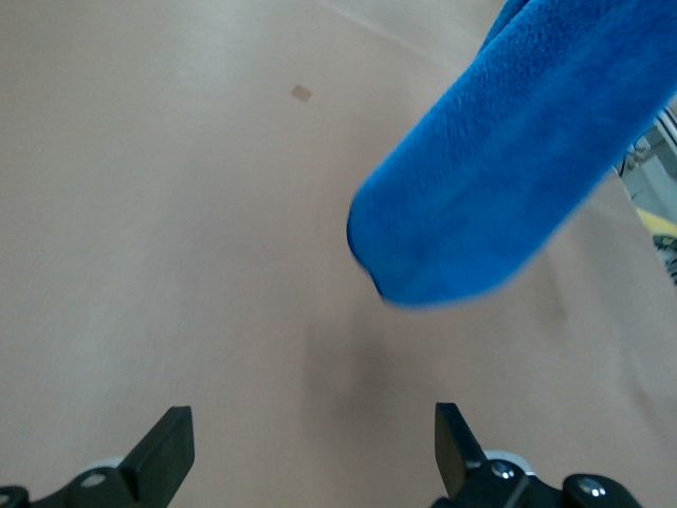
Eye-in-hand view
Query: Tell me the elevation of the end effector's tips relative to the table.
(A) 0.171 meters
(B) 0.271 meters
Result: (A)
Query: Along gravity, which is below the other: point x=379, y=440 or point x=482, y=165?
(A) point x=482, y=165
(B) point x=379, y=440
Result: (B)
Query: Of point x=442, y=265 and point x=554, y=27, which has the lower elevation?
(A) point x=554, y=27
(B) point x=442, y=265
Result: (B)
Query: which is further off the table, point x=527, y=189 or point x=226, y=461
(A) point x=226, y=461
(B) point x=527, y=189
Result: (B)
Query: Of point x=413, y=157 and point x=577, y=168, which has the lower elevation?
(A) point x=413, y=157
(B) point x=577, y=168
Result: (A)
